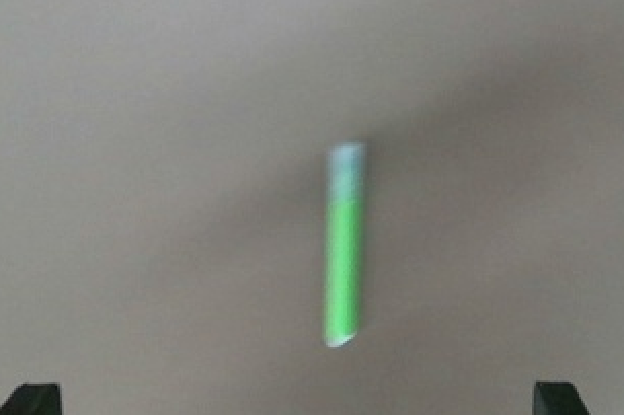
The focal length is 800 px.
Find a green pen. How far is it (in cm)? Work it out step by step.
Pixel: (345, 233)
Opposite edges: (341, 344), (348, 143)
Size in pixels = √((348 - 341)² + (344 - 143)²) = 201 px
True size ≈ 13.3 cm
Depth = focal length × true size / size in pixels = 800 × 13.3 / 201 = 52.9 cm
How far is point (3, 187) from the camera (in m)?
0.501
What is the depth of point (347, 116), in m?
0.488
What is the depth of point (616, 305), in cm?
51.7
